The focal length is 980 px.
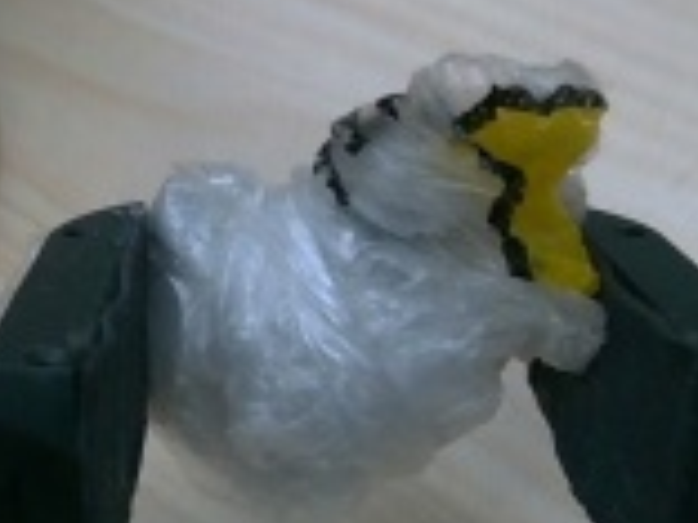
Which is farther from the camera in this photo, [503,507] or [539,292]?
[503,507]

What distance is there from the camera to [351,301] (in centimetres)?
9.0

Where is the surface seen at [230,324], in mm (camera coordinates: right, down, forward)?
(-12, 6, 93)

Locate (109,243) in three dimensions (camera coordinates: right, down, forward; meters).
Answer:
(-0.023, -0.002, 0.090)

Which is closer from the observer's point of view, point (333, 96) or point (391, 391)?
point (391, 391)

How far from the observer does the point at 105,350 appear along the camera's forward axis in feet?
0.250

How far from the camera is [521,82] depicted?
8.3 cm

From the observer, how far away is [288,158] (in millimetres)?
179

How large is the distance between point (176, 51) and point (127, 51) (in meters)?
0.010

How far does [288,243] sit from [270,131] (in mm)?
91

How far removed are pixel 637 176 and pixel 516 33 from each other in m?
0.037

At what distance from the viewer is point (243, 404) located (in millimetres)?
92

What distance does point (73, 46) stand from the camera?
19.4 cm

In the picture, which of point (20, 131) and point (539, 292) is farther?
point (20, 131)

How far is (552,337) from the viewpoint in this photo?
8.9 centimetres

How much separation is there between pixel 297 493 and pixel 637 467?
0.031m

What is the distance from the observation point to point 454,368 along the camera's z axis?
3.50 inches
